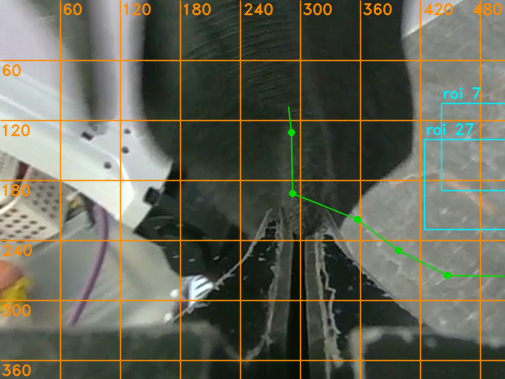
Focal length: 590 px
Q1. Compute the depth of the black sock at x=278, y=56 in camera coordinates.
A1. approximately 5.0 inches

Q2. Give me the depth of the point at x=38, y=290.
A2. approximately 31.8 inches

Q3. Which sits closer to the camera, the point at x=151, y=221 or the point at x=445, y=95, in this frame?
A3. the point at x=151, y=221

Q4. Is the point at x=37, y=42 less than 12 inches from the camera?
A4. no

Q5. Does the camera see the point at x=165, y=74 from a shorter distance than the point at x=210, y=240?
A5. yes

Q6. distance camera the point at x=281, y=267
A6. approximately 4.1 inches

